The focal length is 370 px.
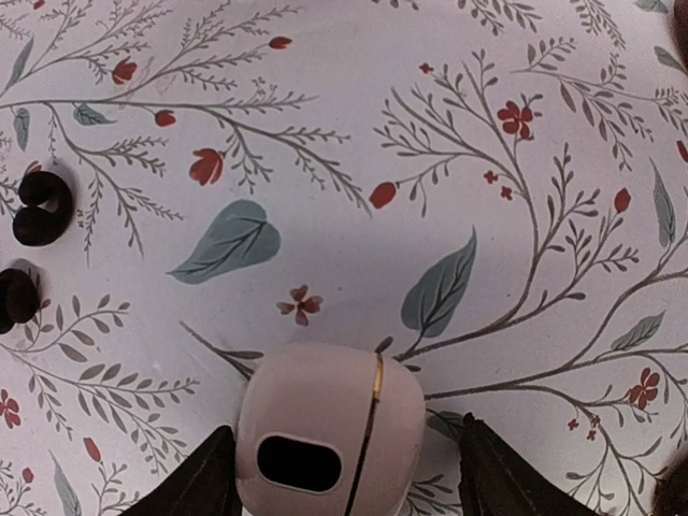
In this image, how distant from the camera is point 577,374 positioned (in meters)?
0.096

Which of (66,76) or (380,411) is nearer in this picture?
(380,411)

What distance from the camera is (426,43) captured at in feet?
0.343

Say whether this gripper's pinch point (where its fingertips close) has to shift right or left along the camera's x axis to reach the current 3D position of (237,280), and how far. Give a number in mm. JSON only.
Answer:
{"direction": "left", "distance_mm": 31}

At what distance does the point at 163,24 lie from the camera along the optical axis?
106 millimetres

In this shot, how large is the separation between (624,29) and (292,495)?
0.684 ft

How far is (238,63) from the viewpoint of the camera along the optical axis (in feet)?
0.341

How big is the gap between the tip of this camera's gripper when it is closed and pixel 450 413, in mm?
30

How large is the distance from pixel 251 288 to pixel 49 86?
0.123m

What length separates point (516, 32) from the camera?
0.105m

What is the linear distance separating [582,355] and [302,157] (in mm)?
105

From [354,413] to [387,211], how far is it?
54mm

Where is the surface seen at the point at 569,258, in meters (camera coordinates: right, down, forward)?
(0.069, 0.001, 0.099)

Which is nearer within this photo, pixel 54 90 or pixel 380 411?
pixel 380 411

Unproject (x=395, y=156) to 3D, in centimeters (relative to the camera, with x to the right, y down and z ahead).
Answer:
(1.4, -2.8, 10.1)

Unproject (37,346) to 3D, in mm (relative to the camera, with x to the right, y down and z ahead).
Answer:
(-111, 33, 97)

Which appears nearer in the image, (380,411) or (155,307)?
(380,411)

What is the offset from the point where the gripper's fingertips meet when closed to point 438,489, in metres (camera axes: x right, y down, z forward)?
(0.027, 0.019, 0.000)

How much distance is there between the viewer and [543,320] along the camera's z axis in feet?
0.320

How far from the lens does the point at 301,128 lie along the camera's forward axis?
10.2cm

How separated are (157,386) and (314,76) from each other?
0.106 metres

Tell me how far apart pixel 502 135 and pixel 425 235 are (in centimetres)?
4.1

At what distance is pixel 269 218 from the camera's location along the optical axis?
3.94 inches

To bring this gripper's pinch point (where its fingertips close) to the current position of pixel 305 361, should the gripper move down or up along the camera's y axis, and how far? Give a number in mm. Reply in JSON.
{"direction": "up", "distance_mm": 28}

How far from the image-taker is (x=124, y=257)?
99mm
